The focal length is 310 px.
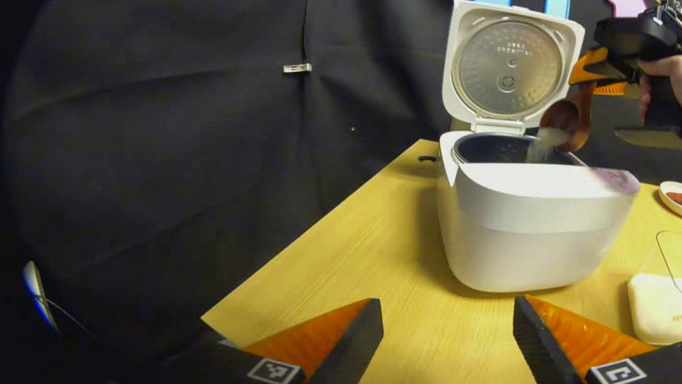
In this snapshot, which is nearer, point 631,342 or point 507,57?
point 631,342

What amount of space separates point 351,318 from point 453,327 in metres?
0.235

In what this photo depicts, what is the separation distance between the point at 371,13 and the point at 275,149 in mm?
556

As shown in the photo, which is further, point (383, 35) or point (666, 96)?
point (383, 35)

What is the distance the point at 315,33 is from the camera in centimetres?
84.3

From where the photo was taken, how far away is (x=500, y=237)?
27.4 cm

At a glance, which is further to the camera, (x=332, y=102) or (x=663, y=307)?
(x=332, y=102)

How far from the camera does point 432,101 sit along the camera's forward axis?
0.848 m

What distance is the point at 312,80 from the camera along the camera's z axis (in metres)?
0.924

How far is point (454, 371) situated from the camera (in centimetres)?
24.9

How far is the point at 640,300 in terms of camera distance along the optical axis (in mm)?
223

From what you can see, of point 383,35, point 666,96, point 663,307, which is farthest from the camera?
point 383,35

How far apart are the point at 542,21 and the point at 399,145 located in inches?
25.88

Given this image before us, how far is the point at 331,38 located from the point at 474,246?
851 millimetres

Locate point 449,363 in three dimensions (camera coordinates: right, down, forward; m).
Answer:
(0.094, 0.210, 0.259)

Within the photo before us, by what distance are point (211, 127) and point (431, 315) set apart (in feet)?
2.238

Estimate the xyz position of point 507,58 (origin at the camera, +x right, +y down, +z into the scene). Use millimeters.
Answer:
(263, -258, 401)

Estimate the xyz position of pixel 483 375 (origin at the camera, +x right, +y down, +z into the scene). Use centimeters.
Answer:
(12.3, 22.3, 23.6)

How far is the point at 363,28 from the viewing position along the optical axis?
0.813 metres

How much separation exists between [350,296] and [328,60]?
816 millimetres

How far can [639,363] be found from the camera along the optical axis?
0.043 m

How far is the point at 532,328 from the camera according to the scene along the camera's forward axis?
0.101m

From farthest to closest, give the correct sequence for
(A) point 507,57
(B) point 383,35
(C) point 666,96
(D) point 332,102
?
(D) point 332,102 → (B) point 383,35 → (A) point 507,57 → (C) point 666,96
